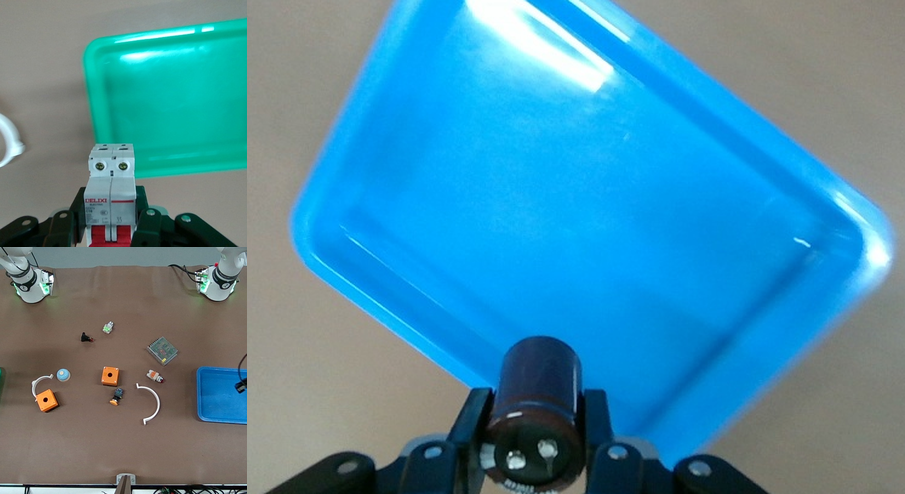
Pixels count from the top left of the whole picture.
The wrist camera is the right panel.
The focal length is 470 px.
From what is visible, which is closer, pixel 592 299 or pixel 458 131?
pixel 458 131

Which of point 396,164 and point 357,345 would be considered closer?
point 396,164

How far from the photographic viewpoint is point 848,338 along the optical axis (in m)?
0.330

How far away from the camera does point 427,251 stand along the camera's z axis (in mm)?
348

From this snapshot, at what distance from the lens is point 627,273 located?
33.5 cm

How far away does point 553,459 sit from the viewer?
127 mm

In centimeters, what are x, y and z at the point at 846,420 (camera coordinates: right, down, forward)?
(20.0, 12.8, 34.7)

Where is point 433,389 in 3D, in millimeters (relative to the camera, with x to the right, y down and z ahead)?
(-117, 117, 383)

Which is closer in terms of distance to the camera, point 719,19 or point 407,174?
point 719,19

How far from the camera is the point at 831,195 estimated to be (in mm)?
276

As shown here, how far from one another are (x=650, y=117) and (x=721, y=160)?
54mm

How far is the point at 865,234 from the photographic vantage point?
0.922 ft

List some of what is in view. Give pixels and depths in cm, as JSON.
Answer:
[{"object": "capacitor", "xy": [535, 414], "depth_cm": 12.6}]

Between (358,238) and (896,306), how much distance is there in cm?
38.7

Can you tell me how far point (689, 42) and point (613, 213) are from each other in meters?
0.116

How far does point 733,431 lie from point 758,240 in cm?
15.2

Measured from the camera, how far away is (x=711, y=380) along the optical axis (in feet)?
1.125

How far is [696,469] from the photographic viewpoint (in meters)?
0.108
